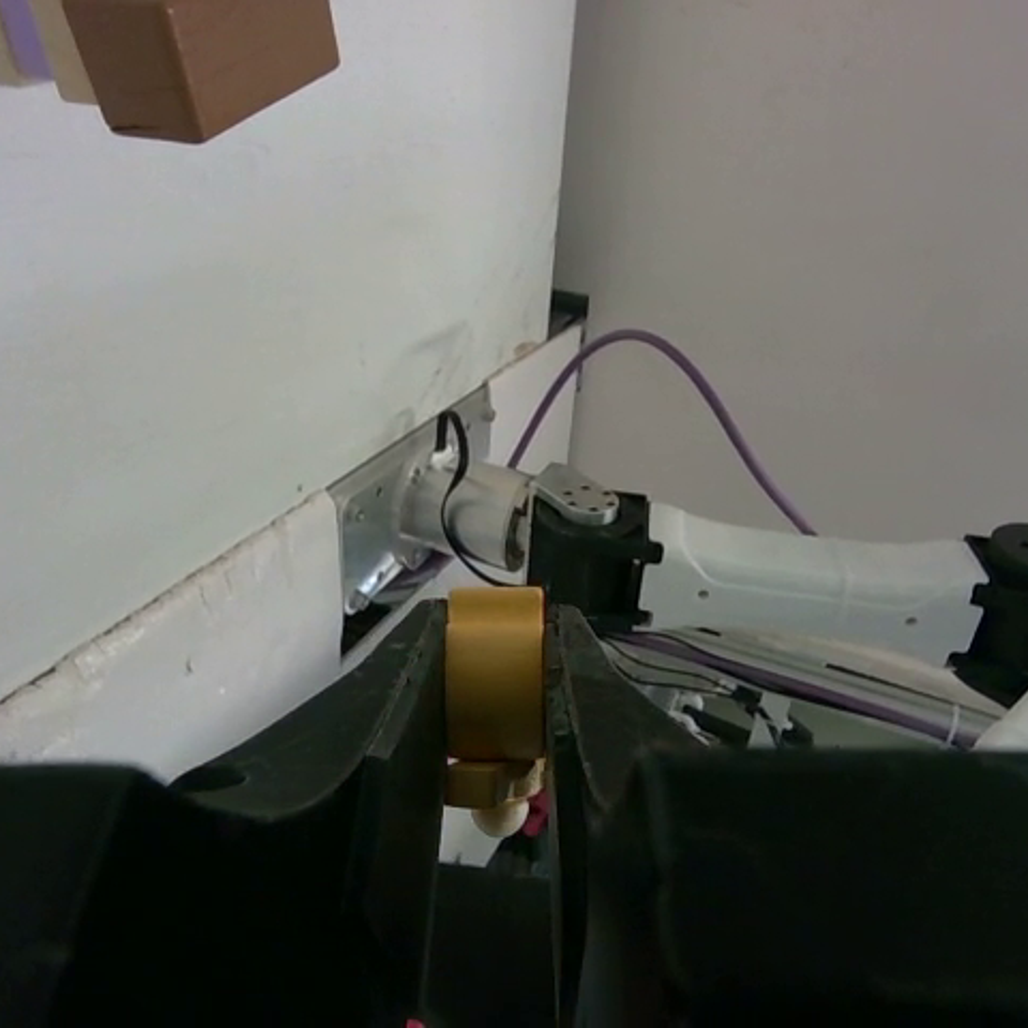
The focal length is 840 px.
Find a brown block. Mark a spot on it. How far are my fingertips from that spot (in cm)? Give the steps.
Where the fingertips would meet: pixel (492, 617), depth ≈ 14.9 cm
Brown block: pixel (180, 69), depth ≈ 17.5 cm
Ahead = object depth − fingertip depth = 17.5 − 14.9 = 2.6 cm
Right of the fingertips ≈ -6.7 cm
Down from the fingertips ≈ -11.3 cm
Distance = √(ahead² + right² + down²) = √(2.6² + (-6.7)² + (-11.3)²) = 13.4 cm
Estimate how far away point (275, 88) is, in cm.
19.8
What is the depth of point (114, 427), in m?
0.30
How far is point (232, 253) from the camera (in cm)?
33.6
